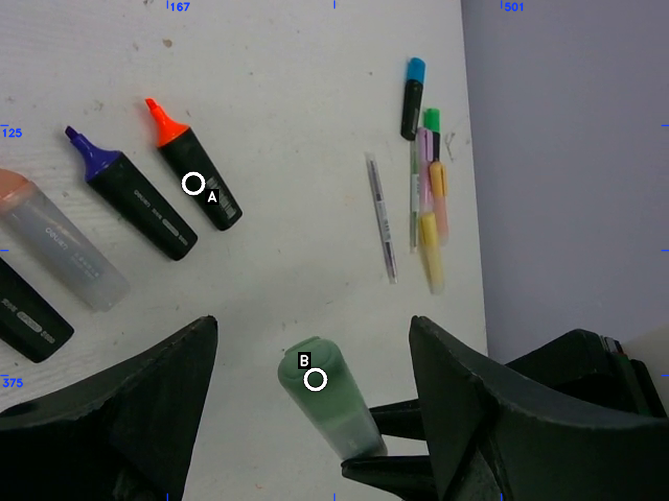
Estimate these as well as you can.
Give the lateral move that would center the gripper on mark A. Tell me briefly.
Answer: Maybe 92 mm left.
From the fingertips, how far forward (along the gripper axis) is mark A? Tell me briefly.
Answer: Around 142 mm to go.
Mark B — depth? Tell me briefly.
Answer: Roughly 140 mm from the viewpoint.
